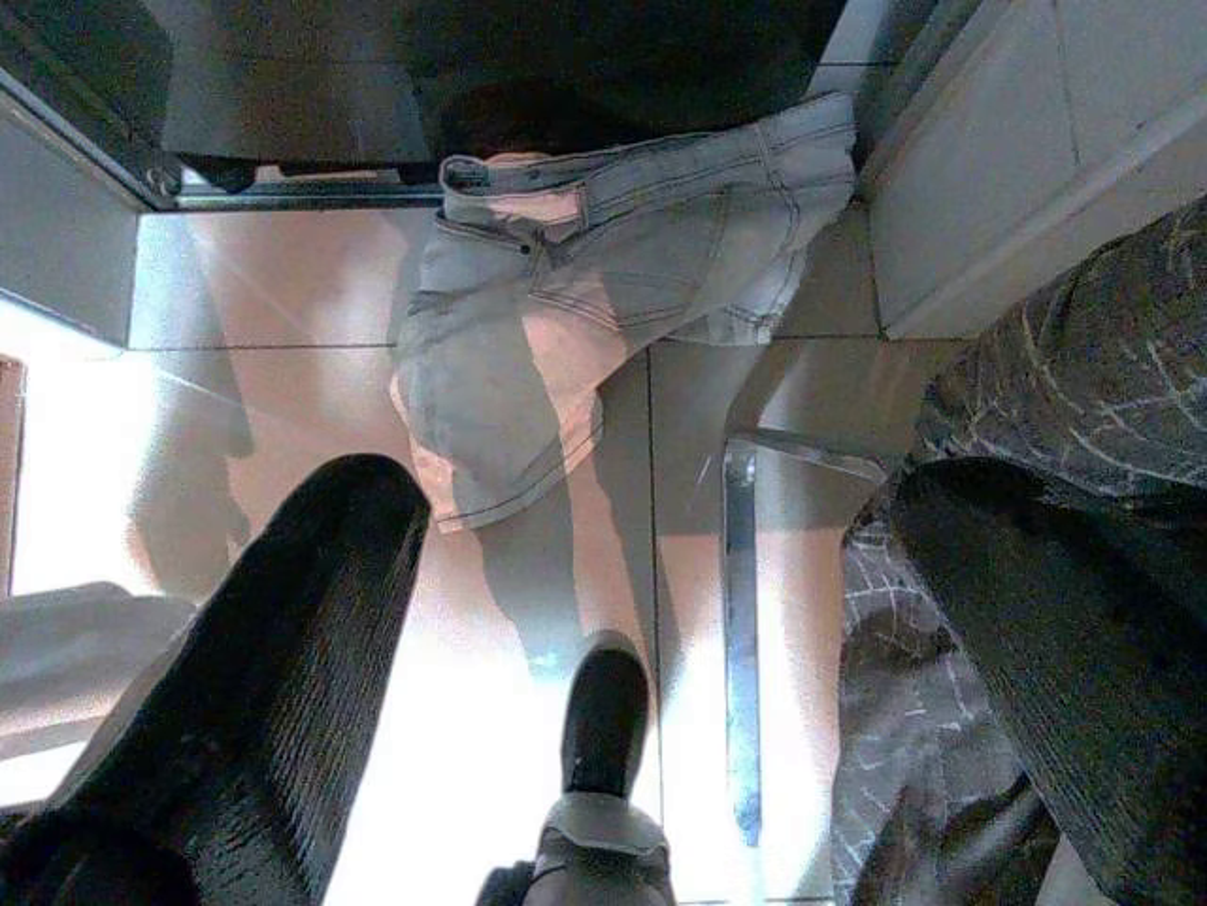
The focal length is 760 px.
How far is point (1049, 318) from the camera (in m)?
0.203
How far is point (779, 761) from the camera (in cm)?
63.0
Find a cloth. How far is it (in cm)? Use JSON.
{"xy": [562, 263], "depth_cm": 62.0}
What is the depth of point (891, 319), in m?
0.640
